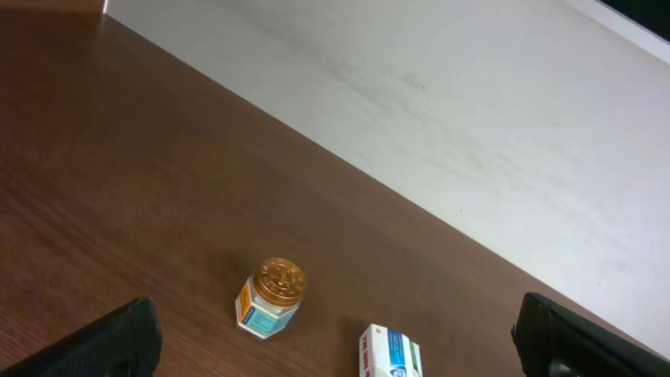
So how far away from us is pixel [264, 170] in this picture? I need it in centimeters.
48.3 cm from the camera.
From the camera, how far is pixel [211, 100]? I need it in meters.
About 0.571 m from the camera.
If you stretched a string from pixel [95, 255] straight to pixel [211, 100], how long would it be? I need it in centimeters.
They're about 35.2 cm apart.
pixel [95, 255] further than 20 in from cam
No
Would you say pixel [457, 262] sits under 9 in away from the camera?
No
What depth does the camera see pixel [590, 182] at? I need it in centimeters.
Roughly 56.3 cm.
